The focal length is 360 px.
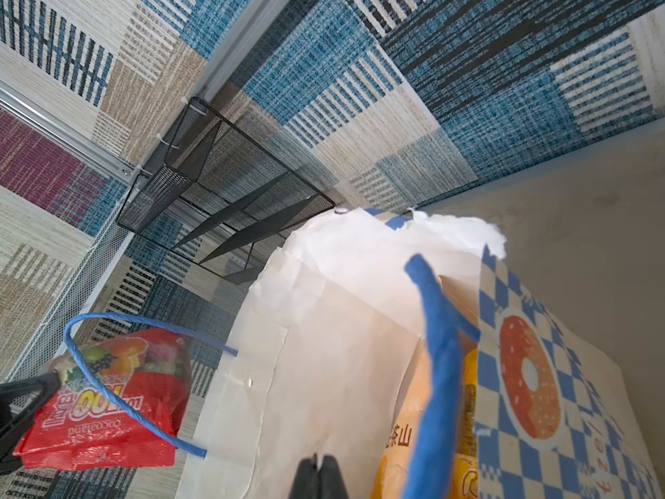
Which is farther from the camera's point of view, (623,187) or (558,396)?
(623,187)

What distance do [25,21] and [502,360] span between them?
796mm

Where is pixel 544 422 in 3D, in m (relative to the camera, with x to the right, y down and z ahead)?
(0.083, 0.064, 0.141)

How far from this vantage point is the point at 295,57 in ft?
1.72

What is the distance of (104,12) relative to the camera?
1.725 ft

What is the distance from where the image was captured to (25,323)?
2.225ft

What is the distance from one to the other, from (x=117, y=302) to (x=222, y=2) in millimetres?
621

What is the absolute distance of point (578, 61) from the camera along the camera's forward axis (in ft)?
1.43

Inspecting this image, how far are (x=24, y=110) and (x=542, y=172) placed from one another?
96.7 cm

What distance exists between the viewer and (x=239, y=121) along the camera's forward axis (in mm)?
650

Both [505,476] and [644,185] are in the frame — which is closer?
[505,476]

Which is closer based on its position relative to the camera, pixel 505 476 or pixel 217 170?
pixel 505 476

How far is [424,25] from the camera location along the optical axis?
448 mm

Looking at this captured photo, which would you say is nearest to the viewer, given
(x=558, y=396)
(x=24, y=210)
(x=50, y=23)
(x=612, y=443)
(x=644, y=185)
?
(x=558, y=396)

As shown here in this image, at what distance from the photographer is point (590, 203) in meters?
0.44

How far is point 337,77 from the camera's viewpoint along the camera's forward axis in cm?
53.2

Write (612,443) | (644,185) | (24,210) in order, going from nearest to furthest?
(612,443) < (644,185) < (24,210)

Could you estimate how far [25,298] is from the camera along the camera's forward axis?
0.69 meters

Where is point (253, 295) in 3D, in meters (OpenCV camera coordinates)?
(-0.071, 0.039, 0.316)

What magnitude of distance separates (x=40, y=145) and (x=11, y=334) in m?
0.38

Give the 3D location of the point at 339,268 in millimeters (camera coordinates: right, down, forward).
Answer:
(5, 14, 275)

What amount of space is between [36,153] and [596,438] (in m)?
0.99

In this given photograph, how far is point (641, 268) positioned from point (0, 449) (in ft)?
2.02
